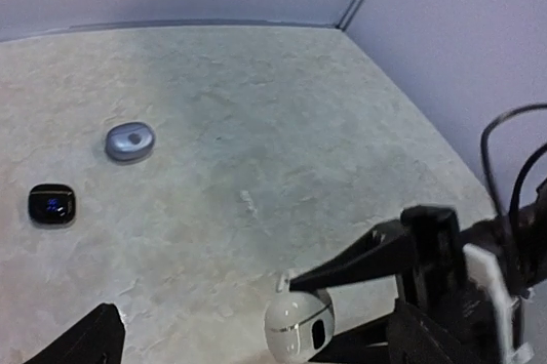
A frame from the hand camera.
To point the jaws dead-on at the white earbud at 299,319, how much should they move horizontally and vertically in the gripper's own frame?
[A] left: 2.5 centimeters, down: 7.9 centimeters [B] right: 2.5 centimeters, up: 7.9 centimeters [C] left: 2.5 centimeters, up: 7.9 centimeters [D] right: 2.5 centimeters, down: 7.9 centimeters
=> D
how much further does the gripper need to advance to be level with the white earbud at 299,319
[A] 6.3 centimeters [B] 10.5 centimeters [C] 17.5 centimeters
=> A
